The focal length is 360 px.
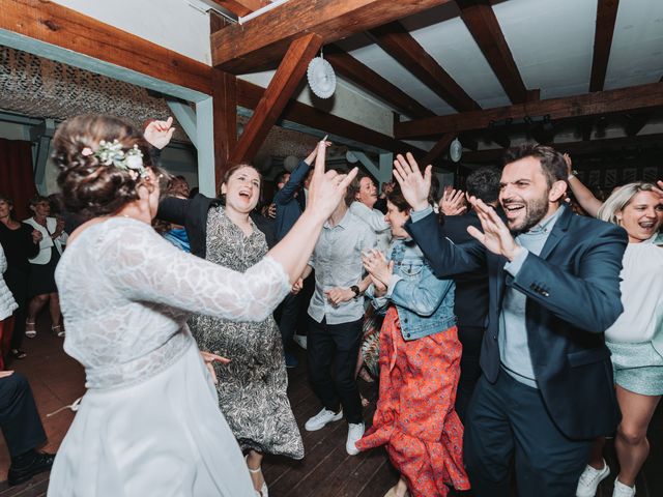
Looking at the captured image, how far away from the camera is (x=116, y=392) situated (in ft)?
3.11

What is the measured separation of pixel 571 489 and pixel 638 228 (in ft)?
4.26

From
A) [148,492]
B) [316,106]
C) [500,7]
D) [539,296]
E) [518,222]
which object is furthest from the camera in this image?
[316,106]

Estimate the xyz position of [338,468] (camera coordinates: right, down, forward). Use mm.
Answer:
(40, 1312, 2168)

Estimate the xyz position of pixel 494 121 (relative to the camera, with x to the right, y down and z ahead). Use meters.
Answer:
(2.48, -1.93, 5.52)

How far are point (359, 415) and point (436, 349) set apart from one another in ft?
2.99

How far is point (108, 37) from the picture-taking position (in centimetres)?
241

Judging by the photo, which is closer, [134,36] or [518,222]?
[518,222]

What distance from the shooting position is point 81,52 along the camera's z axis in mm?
2266

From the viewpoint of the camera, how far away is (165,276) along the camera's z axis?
0.80 meters

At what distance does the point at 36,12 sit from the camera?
2080mm

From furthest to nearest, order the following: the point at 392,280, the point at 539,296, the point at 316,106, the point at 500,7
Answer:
1. the point at 316,106
2. the point at 500,7
3. the point at 392,280
4. the point at 539,296

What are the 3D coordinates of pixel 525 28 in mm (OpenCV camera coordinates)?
(1798, -2037, 3367)

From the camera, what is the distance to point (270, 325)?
1893 millimetres

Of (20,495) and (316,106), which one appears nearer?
(20,495)

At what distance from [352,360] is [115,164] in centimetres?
183

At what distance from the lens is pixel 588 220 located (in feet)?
4.38

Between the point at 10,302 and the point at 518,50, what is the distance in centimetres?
512

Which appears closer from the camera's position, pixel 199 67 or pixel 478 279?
pixel 478 279

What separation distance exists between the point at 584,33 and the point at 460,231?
116 inches

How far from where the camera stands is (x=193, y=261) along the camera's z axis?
0.83 m

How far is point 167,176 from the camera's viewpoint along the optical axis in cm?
110

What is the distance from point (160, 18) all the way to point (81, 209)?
102 inches
